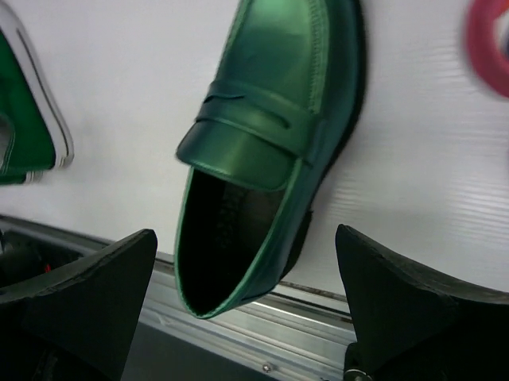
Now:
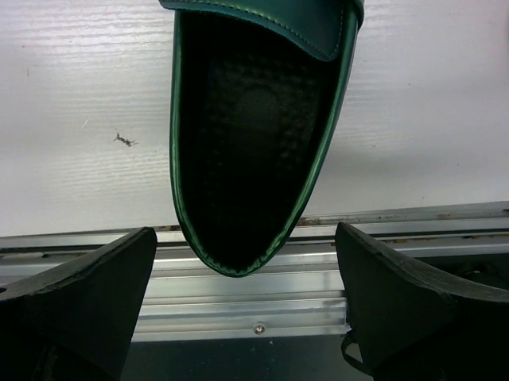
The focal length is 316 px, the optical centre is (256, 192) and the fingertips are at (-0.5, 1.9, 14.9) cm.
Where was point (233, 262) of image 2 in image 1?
[200, 307]
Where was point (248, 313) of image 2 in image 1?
[260, 351]
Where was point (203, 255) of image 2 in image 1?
[182, 298]
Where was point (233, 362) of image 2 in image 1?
out of view
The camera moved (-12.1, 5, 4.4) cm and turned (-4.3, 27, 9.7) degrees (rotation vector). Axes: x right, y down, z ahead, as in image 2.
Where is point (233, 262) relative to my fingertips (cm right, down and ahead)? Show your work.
In image 1: (200, 307)
Lens distortion: small
Without the rotation = (200, 307) rotated by (4.3, -27, -9.7) degrees = (48, 325)
Parallax in x = 48 − 233 = -185 px
Pixels from centre = 48 − 256 = -208 px
Depth = (focal length × move right − pixels from centre × move ahead) / parallax = (316 × (-12.1) − (-208) × 4.4) / (-185) = (-3823.6 − (-915.2)) / (-185) = -2908.4 / (-185) = 15.7 cm
Right of the camera = (x − centre x) × depth / focal length = (233 − 256) × 15.7 / 316 = -1.1 cm
Down from the camera = (y − centre y) × depth / focal length = (262 − 192) × 15.7 / 316 = 3.5 cm
From the fingertips = (right, down, depth) − fingertips = (-1.1, 3.5, 15.7) − (-0.5, 1.9, 14.9) = (-0.6, 1.6, 0.8) cm
If I closed now, would that point be between the fingertips? maybe
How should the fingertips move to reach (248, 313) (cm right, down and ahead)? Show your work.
In image 1: (260, 351)
Lens distortion: small
Without the rotation = (260, 351) rotated by (4.3, -27, -9.7) degrees = (132, 345)
Parallax in x = 132 − 248 = -116 px
Pixels from centre = 132 − 256 = -124 px
Depth = (focal length × move right − pixels from centre × move ahead) / parallax = (316 × (-12.1) − (-124) × 4.4) / (-116) = (-3823.6 − (-545.6)) / (-116) = -3278 / (-116) = 28.3 cm
Right of the camera = (x − centre x) × depth / focal length = (248 − 256) × 28.3 / 316 = -0.7 cm
Down from the camera = (y − centre y) × depth / focal length = (313 − 192) × 28.3 / 316 = 10.8 cm
From the fingertips = (right, down, depth) − fingertips = (-0.7, 10.8, 28.3) − (-0.5, 1.9, 14.9) = (-0.2, 8.9, 13.4) cm
If I closed now, would that point be between the fingertips? no
